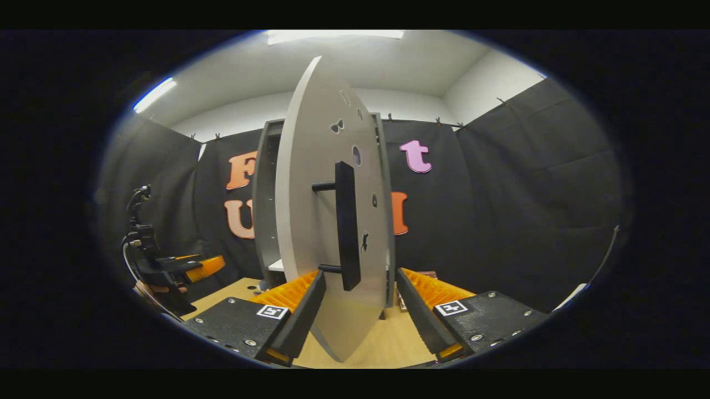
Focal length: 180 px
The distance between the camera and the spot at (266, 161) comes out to 22.4 in.
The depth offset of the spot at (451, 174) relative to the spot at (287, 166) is 36.9 in.
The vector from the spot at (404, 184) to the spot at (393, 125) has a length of 23.6 in.
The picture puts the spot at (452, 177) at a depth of 42.2 in.
